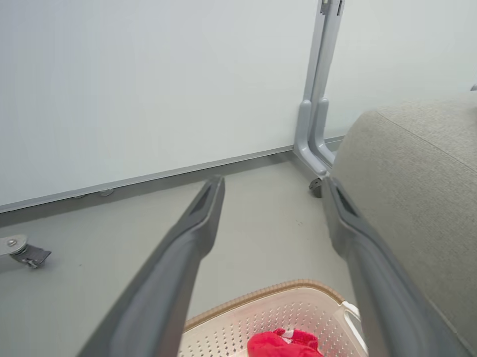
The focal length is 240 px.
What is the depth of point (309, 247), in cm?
59.7
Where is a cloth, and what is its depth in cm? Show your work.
Position in the image: (278, 343)
Edges: (247, 342), (317, 342)
Size in the image = 317 - 247 = 70 px
Actual size ≈ 11.7 cm
Depth = focal length × actual size / size in the image = 240 × 11.7 / 70 = 40.1 cm
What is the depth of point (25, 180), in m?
0.512
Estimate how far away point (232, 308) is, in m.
0.337
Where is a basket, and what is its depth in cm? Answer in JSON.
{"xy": [299, 305], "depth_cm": 38.9}
